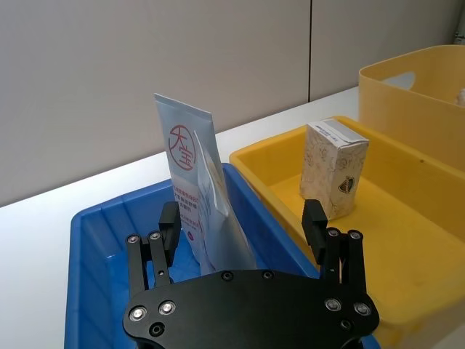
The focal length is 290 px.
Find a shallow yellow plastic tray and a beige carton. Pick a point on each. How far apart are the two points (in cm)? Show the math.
Shallow yellow plastic tray: at (409, 214), depth ≈ 32.2 cm
Beige carton: at (335, 149), depth ≈ 27.6 cm
Difference in the image plane ≈ 12.3 cm
Depth difference = 32.2 - 27.6 = 4.6 cm
Straight-line distance = √(difference in the image plane² + depth difference²) = √(12.3² + 4.6²) = 13.1 cm
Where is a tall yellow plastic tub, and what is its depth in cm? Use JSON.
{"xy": [422, 116], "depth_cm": 31.7}
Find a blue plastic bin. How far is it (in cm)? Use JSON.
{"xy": [97, 279], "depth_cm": 26.8}
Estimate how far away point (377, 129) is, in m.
0.39
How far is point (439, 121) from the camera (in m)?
0.30
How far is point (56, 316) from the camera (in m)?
0.28
